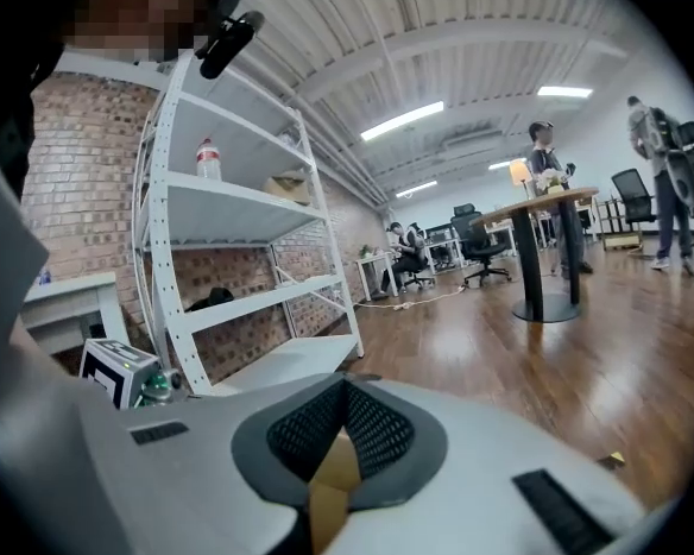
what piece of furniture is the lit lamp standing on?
the round wooden table
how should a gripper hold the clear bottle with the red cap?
gently around the middle, keeping it upright
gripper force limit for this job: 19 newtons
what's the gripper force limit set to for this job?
the gripper force limit is 19 newtons.
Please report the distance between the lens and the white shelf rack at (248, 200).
I'd say 61.9 cm.
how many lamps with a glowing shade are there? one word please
one
